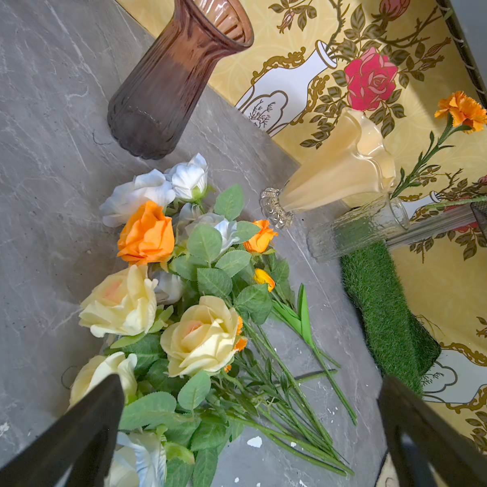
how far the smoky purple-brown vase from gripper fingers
296 mm
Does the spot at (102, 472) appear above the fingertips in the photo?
No
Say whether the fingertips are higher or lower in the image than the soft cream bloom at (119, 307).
Lower
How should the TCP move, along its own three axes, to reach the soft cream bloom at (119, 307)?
Left: 115 mm / down: 75 mm / forward: 129 mm
